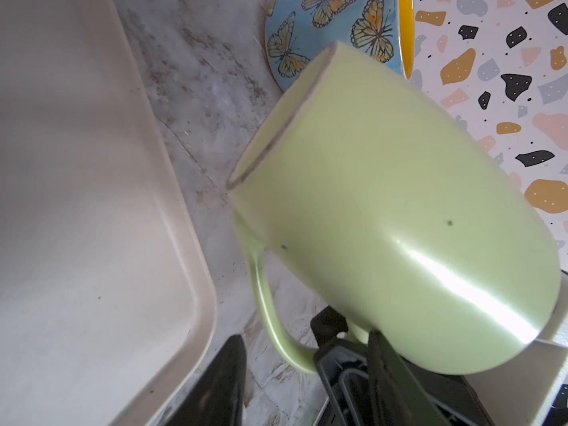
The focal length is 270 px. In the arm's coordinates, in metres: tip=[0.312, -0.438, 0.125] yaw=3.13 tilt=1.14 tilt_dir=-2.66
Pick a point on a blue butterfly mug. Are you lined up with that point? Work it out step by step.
Blue butterfly mug: pixel (355, 9)
Going straight down, the gripper lands at: (135, 295)
Error right in the picture ≈ 0.101 m
Error up in the picture ≈ 0.170 m
Picture right, in the arm's axes = (cos(yaw), sin(yaw)) = (cos(3.13), sin(3.13)) = (-1.000, 0.012)
Picture up, in the arm's axes = (-sin(yaw), cos(yaw)) = (-0.012, -1.000)
Move = error right × picture right + error up × picture up = 0.101 × (-1.000, 0.012) + 0.170 × (-0.012, -1.000) = (-0.103, -0.169) m
New position = tip + move = (0.312, -0.438) + (-0.103, -0.169) = (0.209, -0.607) m
Distance to move = √((-0.103)² + (-0.169)²) = 0.198 m
Lined up (within 0.02 m)? 0.198 ≥ 0.02, so no
